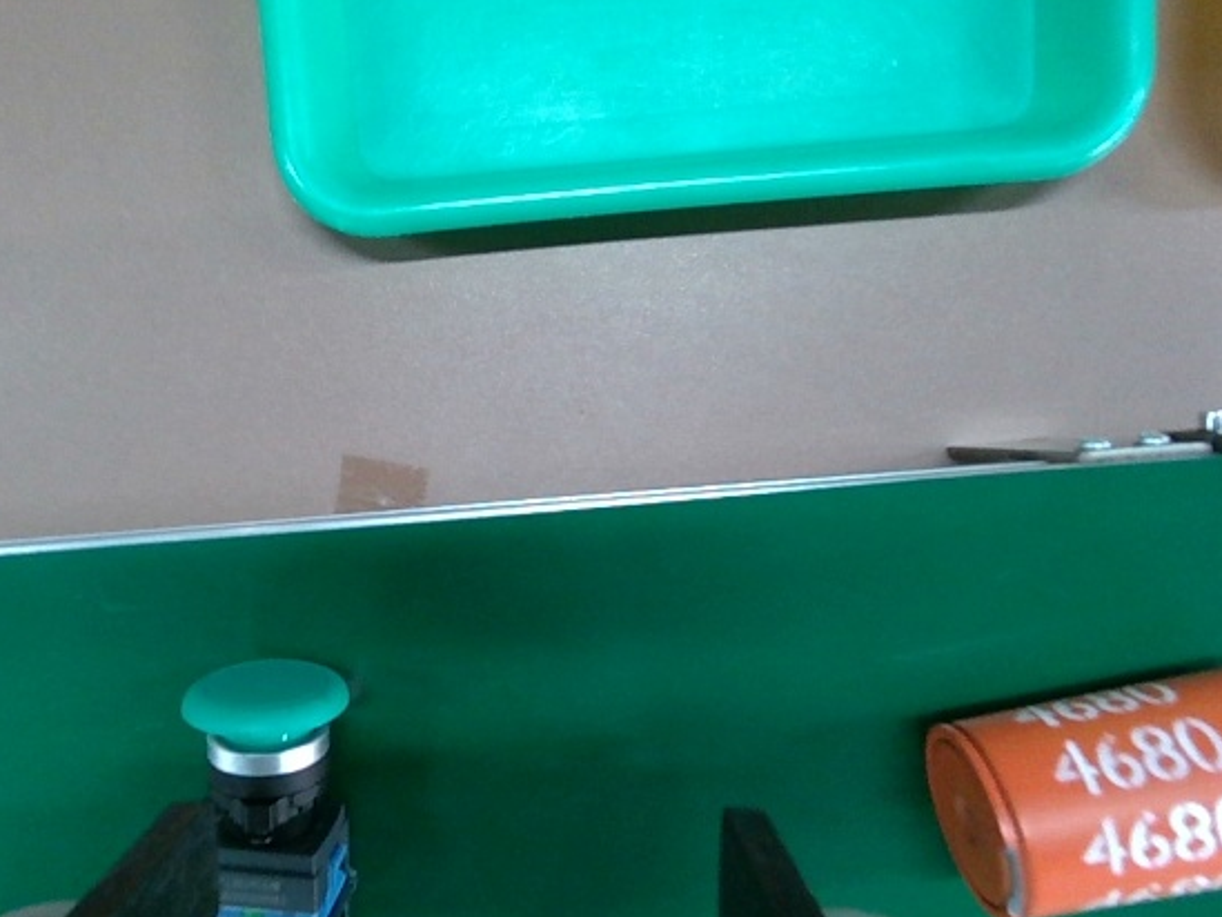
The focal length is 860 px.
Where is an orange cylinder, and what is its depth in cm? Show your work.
Location: (1096, 793)
Edge pixels: (1078, 696), (1113, 906)
Size in the image = √((1113 - 1078)² + (906 - 696)²) = 213 px
Physical size ≈ 4.6 cm
Depth = focal length × physical size / size in the image = 860 × 4.6 / 213 = 18.6 cm
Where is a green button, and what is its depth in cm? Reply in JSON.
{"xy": [265, 815], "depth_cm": 20.2}
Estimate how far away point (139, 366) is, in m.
0.29
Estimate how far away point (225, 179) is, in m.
0.28
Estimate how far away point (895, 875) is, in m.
0.22
